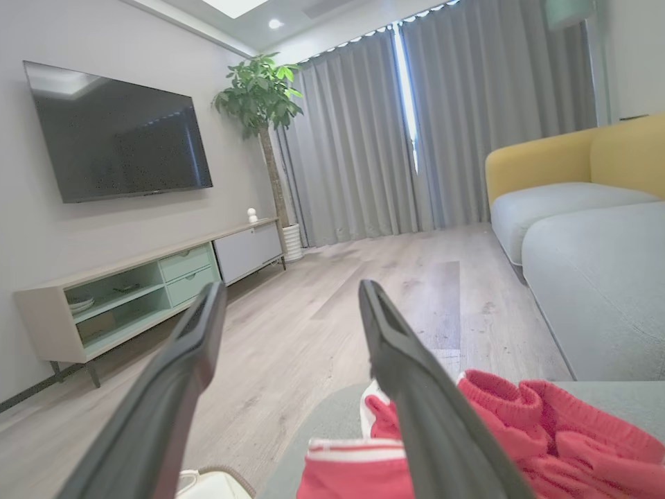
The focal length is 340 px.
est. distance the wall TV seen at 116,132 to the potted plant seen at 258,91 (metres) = 1.41
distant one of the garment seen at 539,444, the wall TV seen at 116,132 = wall TV
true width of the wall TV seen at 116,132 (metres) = 0.74
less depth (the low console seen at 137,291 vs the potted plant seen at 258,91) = low console
